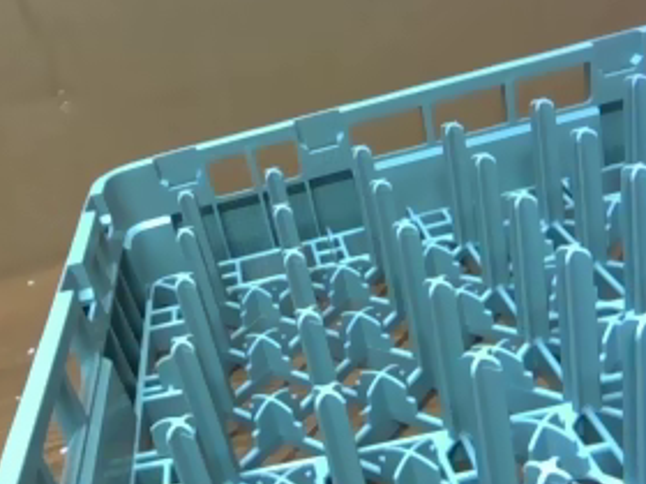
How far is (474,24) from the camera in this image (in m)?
0.588

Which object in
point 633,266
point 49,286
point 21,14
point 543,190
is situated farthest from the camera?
point 49,286

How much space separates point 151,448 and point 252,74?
311 mm

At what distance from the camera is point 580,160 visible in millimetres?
436

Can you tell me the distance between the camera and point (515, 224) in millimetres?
390

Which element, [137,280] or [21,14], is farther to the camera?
[21,14]

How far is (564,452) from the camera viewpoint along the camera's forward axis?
32.3 centimetres

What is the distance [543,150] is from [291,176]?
0.155 metres

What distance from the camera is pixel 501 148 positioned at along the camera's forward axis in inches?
19.38

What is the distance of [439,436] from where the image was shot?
35.7 cm

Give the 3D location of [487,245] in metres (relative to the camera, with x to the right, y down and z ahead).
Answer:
(0.091, 0.002, 0.451)

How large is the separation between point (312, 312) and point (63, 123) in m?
0.354

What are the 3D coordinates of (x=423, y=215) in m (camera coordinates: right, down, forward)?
(0.064, -0.018, 0.519)

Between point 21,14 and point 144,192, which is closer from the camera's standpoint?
point 144,192

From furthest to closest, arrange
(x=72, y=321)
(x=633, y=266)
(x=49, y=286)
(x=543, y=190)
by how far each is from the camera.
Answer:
(x=49, y=286)
(x=543, y=190)
(x=633, y=266)
(x=72, y=321)

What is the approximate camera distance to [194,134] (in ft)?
1.962

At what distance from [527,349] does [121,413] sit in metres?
0.212

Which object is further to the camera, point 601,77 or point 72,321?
point 601,77

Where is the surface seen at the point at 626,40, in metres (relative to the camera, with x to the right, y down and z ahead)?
(0.182, -0.124, 0.498)

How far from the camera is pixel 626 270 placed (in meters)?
0.403

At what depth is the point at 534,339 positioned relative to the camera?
410 mm

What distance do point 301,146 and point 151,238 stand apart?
0.382 ft

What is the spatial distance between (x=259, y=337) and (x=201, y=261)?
79mm
